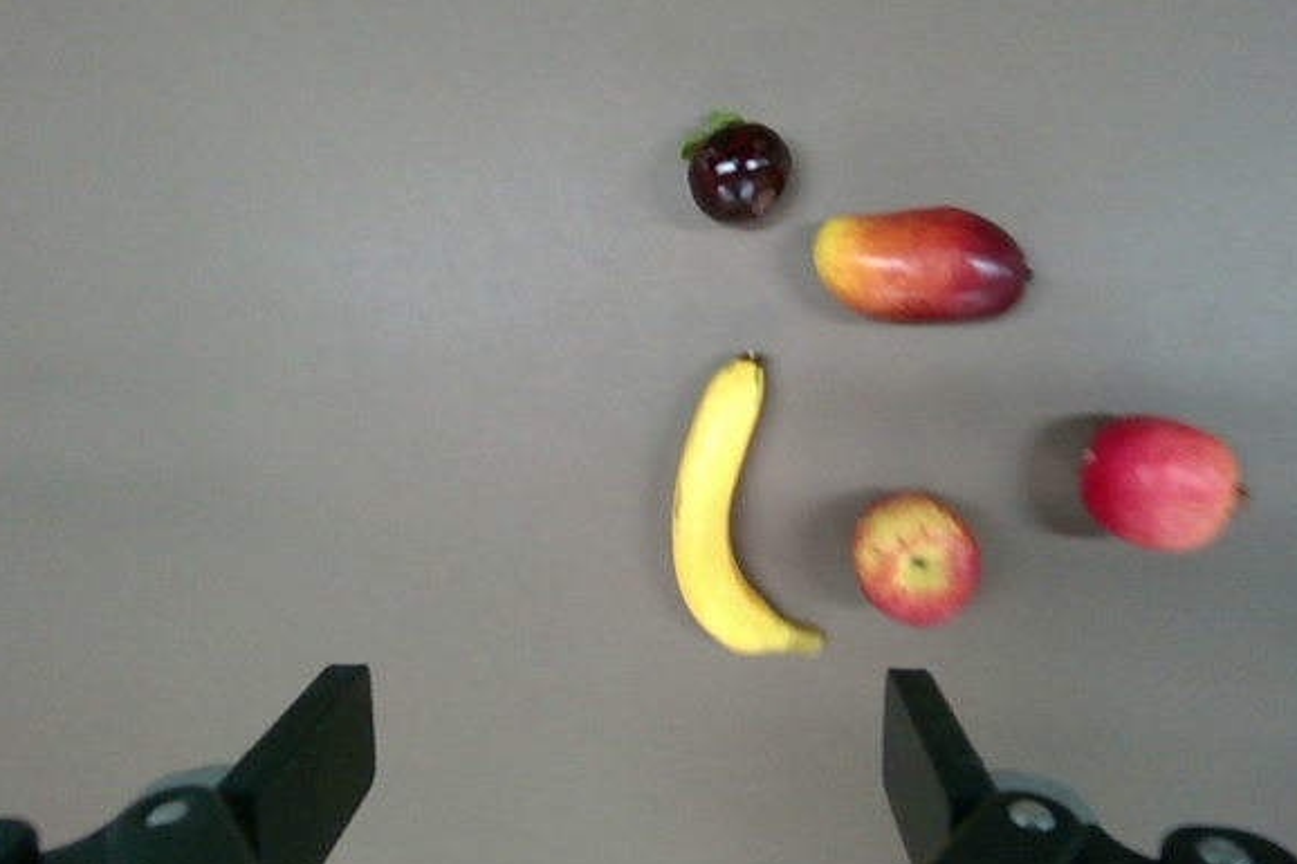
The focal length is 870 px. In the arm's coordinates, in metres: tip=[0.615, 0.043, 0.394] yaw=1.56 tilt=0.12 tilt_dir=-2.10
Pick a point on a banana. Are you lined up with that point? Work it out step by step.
Banana: pixel (721, 512)
Where the gripper would land: (728, 467)
Offset right in the image ~ -0.004 m
Offset up in the image ~ -0.028 m
Image right, in the arm's axes = (cos(yaw), sin(yaw)) = (cos(1.56), sin(1.56)) = (0.011, 1.000)
Image up, in the arm's axes = (-sin(yaw), cos(yaw)) = (-1.000, 0.011)
Move = offset right * image right + offset up * image up = -0.004 * (0.011, 1.000) + (-0.028) * (-1.000, 0.011) = (0.028, -0.004) m
Target = tip + move = (0.615, 0.043) + (0.028, -0.004) = (0.643, 0.039) m
Distance to move = sqrt(0.028**2 + (-0.004)**2) = 0.028 m
Lined up (within 0.02 m)? 0.028 >= 0.02, so no
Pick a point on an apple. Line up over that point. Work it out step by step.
Apple: pixel (916, 555)
Where the gripper would land: (728, 467)
Offset right in the image ~ 0.108 m
Offset up in the image ~ -0.047 m
Image right, in the arm's axes = (cos(yaw), sin(yaw)) = (cos(1.56), sin(1.56)) = (0.011, 1.000)
Image up, in the arm's axes = (-sin(yaw), cos(yaw)) = (-1.000, 0.011)
Move = offset right * image right + offset up * image up = 0.108 * (0.011, 1.000) + (-0.047) * (-1.000, 0.011) = (0.048, 0.107) m
Target = tip + move = (0.615, 0.043) + (0.048, 0.107) = (0.663, 0.150) m
Distance to move = sqrt(0.048**2 + 0.107**2) = 0.117 m
Lined up before moving (within 0.02 m)? 0.117 >= 0.02, so no
